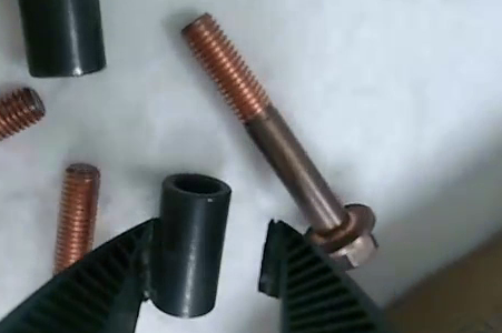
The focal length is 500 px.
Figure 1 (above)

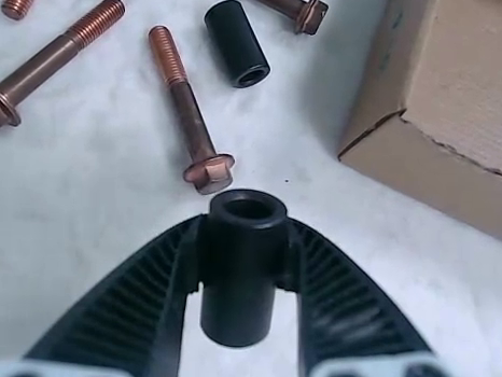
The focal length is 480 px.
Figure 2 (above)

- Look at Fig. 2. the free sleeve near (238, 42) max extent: 3.7 centimetres.
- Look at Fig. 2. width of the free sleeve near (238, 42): 1.7 centimetres.
